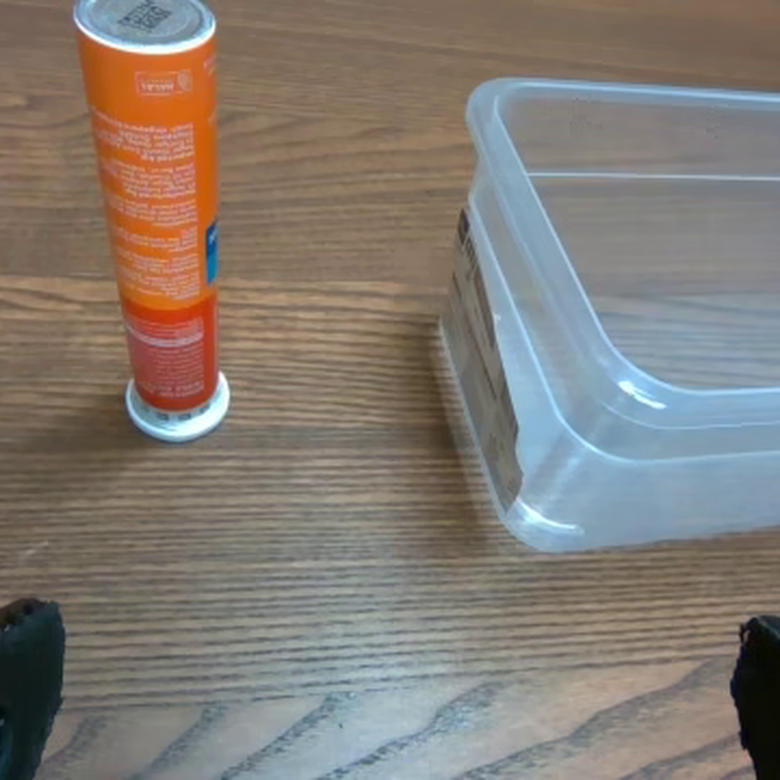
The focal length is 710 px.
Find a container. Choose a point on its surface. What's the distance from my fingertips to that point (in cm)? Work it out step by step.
Where the fingertips would meet: pixel (390, 641), depth ≈ 9.5 cm
Container: pixel (768, 339), depth ≈ 32.2 cm
Forward = object depth - fingertip depth = 32.2 - 9.5 = 22.7 cm
Right of the fingertips ≈ 17.1 cm
Down from the fingertips ≈ -5.8 cm
Total distance = √(forward² + right² + down²) = √(22.7² + 17.1² + (-5.8)²) = 29.0 cm
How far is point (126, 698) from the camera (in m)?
0.188
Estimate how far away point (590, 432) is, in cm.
17.3
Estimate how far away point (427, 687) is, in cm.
20.4
